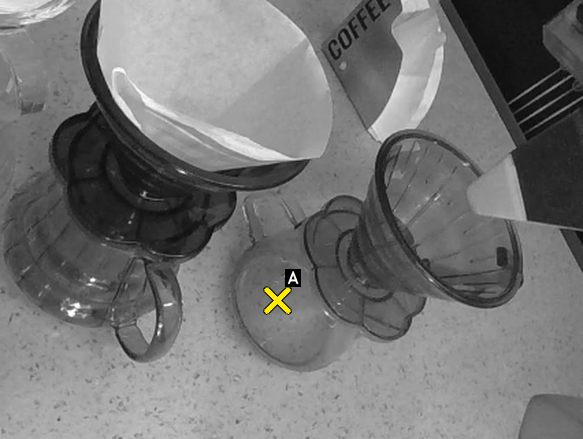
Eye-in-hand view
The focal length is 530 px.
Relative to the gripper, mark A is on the right.
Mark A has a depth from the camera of 0.40 metres.
